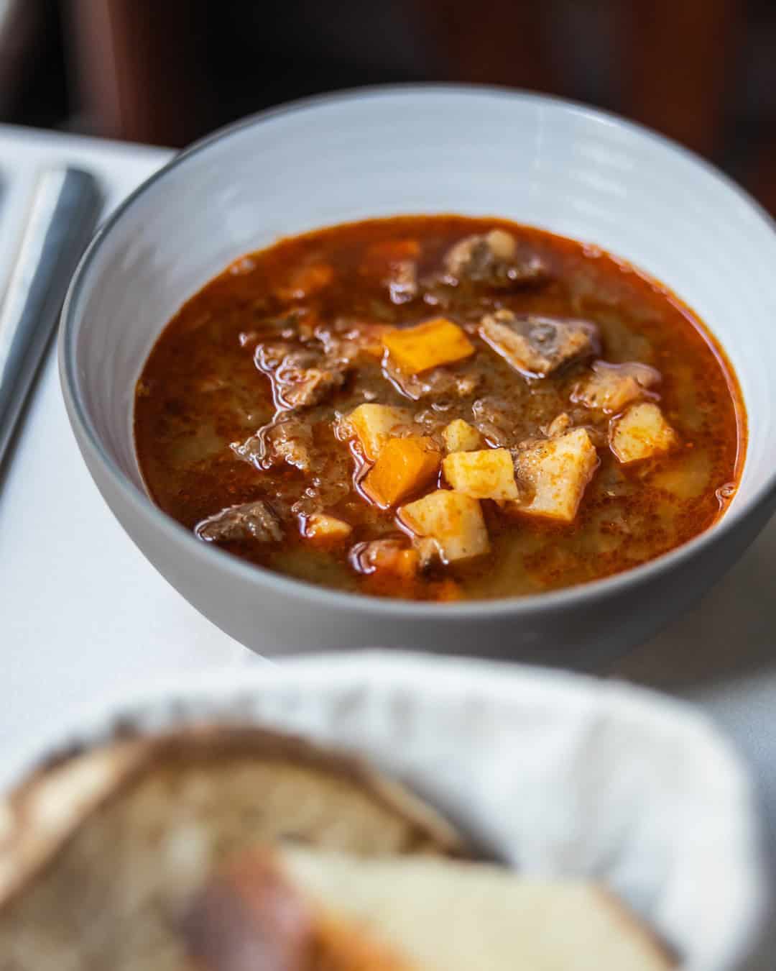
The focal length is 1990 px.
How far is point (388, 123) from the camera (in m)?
0.510
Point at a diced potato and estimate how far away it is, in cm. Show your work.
Position in the image: (557, 475)
Edges: (532, 515), (584, 429)
Span in pixels = √((584 − 532)² + (515 − 429)²) = 100 px
True span ≈ 2.1 cm
Depth = focal length × true span / span in pixels = 1990 × 2.1 / 100 = 41.8 cm
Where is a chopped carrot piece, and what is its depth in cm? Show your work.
Position in the image: (428, 344)
Edges: (388, 349), (470, 341)
Span in pixels = √((470 − 388)² + (349 − 341)²) = 82 px
True span ≈ 1.9 cm
Depth = focal length × true span / span in pixels = 1990 × 1.9 / 82 = 46.1 cm
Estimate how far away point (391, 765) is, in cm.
32.7
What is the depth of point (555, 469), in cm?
42.5
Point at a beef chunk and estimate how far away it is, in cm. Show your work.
Position in the image: (537, 341)
Edges: (479, 334), (596, 347)
Span in pixels = √((596 − 479)² + (347 − 334)²) = 118 px
True span ≈ 2.7 cm
Depth = focal length × true span / span in pixels = 1990 × 2.7 / 118 = 45.5 cm
